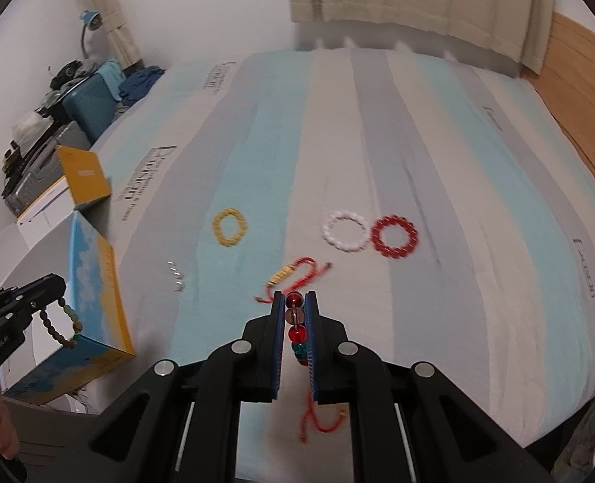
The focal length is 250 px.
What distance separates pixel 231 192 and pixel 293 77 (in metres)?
0.561

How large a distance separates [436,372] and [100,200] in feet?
2.299

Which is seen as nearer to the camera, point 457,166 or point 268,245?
point 268,245

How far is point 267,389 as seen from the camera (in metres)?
0.066

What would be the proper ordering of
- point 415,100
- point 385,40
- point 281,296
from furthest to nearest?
point 385,40 > point 415,100 > point 281,296

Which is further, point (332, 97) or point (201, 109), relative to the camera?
point (201, 109)

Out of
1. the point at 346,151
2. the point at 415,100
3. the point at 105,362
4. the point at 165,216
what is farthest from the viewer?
the point at 415,100

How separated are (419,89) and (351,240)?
662 mm

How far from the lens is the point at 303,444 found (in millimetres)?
214

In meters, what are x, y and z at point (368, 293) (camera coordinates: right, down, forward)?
(0.092, 0.067, 0.307)

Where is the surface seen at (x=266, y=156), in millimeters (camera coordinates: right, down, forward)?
(-64, -175, 486)

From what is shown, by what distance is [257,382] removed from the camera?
0.068 metres

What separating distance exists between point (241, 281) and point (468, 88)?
102.5cm

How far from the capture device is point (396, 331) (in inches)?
10.86

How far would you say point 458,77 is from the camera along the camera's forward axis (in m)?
0.680

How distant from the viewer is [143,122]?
69.8 centimetres

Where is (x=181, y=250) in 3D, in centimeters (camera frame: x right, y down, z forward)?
(-18.7, 1.5, 36.9)

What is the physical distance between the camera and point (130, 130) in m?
0.683

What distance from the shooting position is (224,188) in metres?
0.439

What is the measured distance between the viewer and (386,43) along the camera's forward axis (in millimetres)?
809

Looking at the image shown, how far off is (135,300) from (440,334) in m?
0.443

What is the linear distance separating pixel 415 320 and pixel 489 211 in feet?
0.889

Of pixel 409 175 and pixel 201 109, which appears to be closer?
pixel 409 175
